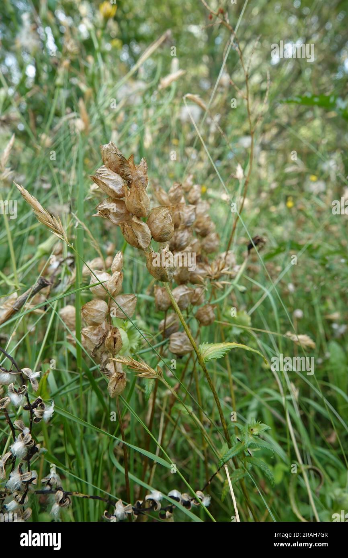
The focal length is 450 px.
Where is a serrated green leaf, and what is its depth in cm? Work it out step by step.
Location: (223, 350)
Opposite edges: (199, 350), (259, 351)
Apparent size = √((259 − 199)² + (351 − 350)²) = 60 px
Physical size ≈ 2.3 cm
Depth = focal length × physical size / apparent size = 450 × 2.3 / 60 = 17.2 cm
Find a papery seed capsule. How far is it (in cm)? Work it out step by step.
Location: (113, 211)
Opposite edges: (97, 206), (131, 215)
Apparent size = √((131 − 97)² + (215 − 206)²) = 35 px
Physical size ≈ 1.3 cm
Depth = focal length × physical size / apparent size = 450 × 1.3 / 35 = 16.7 cm
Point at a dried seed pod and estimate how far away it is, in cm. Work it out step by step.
Location: (115, 161)
Opposite edges: (103, 145), (130, 180)
Apparent size = √((130 − 103)² + (180 − 145)²) = 44 px
Physical size ≈ 1.6 cm
Depth = focal length × physical size / apparent size = 450 × 1.6 / 44 = 16.4 cm
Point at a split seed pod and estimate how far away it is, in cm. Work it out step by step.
Location: (161, 264)
Opposite edges: (157, 252), (166, 282)
Apparent size = √((166 − 157)² + (282 − 252)²) = 31 px
Physical size ≈ 1.1 cm
Depth = focal length × physical size / apparent size = 450 × 1.1 / 31 = 16.0 cm
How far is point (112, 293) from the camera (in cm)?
18.0
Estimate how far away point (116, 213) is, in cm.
16.7
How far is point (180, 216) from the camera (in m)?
0.209
